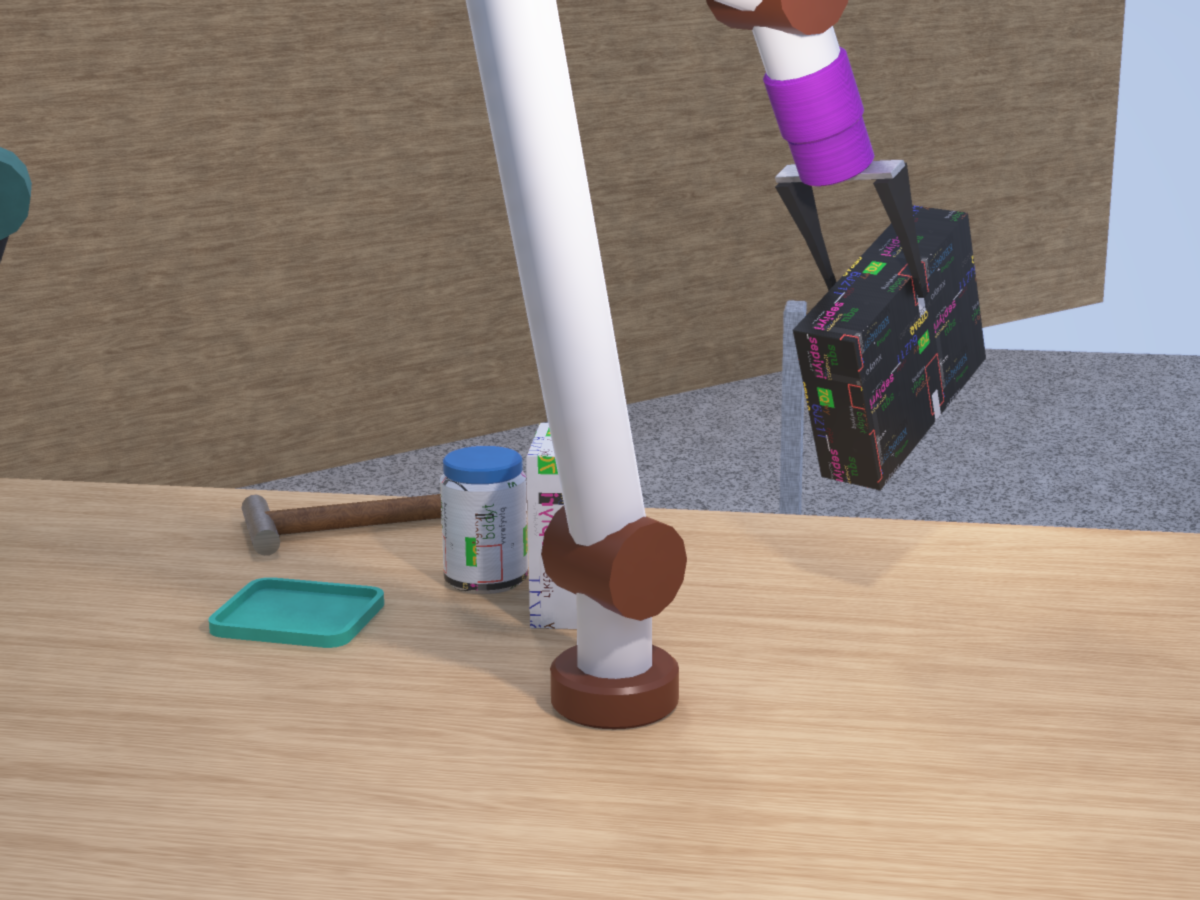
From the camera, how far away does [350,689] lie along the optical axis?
4.995ft

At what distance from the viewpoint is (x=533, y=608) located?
5.357 ft

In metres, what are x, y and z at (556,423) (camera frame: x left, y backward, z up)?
(0.032, -1.386, 0.020)

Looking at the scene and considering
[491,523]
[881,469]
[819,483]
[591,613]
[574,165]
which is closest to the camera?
[574,165]

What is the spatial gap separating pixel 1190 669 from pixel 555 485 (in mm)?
551

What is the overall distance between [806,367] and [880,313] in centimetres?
7.5

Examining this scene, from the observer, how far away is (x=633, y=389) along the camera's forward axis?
5.576 m

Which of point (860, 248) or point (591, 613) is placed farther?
point (860, 248)

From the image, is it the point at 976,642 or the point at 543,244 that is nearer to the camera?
the point at 543,244

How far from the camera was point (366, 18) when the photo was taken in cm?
476.0

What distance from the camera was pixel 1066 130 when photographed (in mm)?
6440

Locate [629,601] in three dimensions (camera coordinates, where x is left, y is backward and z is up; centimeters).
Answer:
(-2.2, -141.8, -11.5)

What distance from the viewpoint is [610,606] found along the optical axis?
55.93 inches

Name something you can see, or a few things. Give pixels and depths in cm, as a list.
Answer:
- box (890, 349): 153.7 cm
- tray (297, 612): 167.1 cm

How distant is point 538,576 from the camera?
1.623 m

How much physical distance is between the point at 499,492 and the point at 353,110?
329.3cm

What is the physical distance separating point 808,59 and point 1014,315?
17.159 ft

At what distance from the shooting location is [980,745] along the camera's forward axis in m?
1.416
